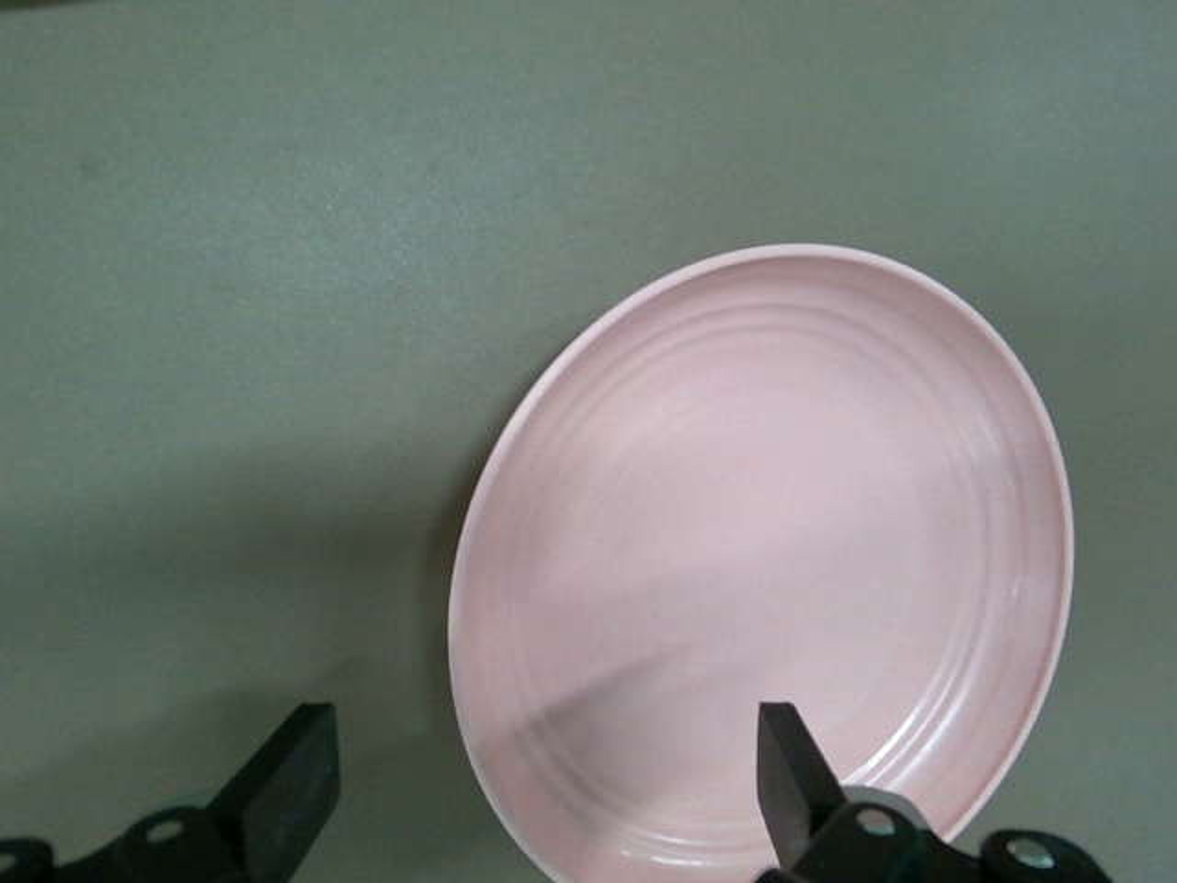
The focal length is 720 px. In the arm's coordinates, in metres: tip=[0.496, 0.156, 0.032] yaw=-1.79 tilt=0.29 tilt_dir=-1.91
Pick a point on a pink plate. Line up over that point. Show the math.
Pink plate: at (778, 486)
Spot straight below the gripper: (525, 667)
Offset right in the picture ≈ 0.082 m
Offset up in the picture ≈ 0.042 m
Picture right, in the arm's axes = (cos(yaw), sin(yaw)) = (cos(-1.79), sin(-1.79)) = (-0.217, -0.976)
Picture up, in the arm's axes = (-sin(yaw), cos(yaw)) = (0.976, -0.217)
Move = offset right · picture right + offset up · picture up = 0.082 · (-0.217, -0.976) + 0.042 · (0.976, -0.217) = (0.023, -0.089) m
New position = tip + move = (0.496, 0.156) + (0.023, -0.089) = (0.519, 0.067) m
Distance to move = √(0.023² + (-0.089)²) = 0.092 m
Lined up before the move (within 0.02 m)? 0.092 ≥ 0.02, so no
